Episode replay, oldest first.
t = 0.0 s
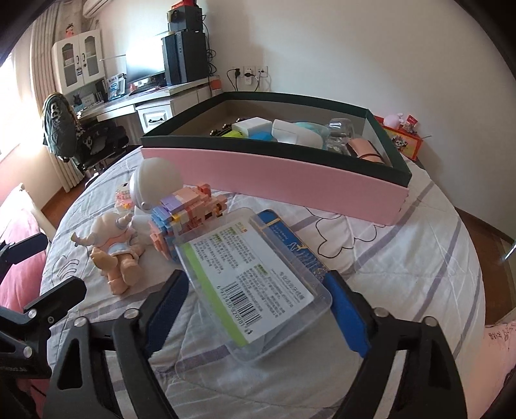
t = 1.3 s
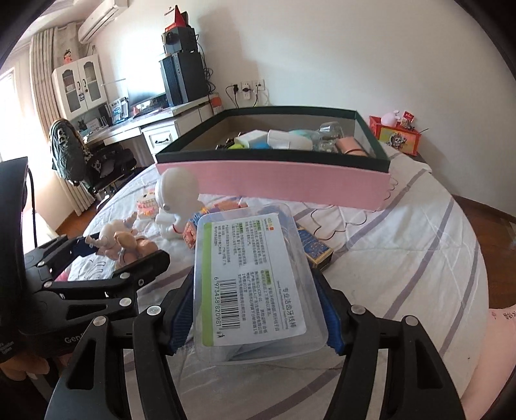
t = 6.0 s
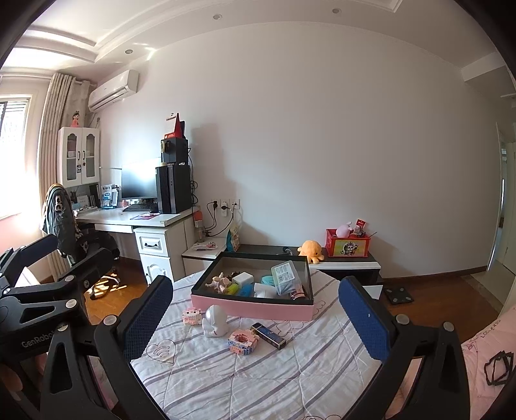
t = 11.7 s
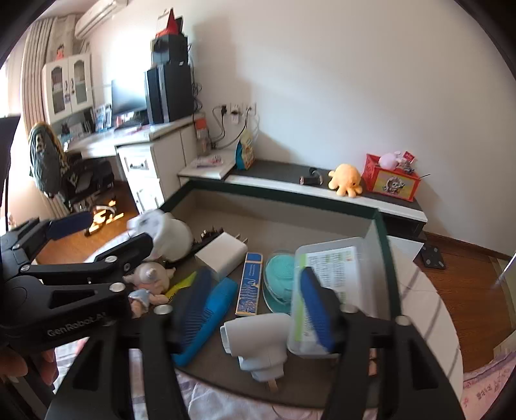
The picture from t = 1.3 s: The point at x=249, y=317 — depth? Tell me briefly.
Roughly 77 mm.

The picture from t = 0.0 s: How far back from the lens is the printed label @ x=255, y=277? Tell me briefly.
Estimated at 100 mm.

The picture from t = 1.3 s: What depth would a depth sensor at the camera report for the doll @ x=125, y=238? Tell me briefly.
125 mm from the camera.

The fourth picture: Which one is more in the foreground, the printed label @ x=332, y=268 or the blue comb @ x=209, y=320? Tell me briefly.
Should be the printed label.

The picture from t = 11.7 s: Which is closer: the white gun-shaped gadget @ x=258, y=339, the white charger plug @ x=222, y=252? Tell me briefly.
the white gun-shaped gadget

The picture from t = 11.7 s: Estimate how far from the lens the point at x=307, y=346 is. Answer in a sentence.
It's about 104 mm away.

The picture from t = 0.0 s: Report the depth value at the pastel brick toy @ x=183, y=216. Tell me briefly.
Estimated at 116 mm.

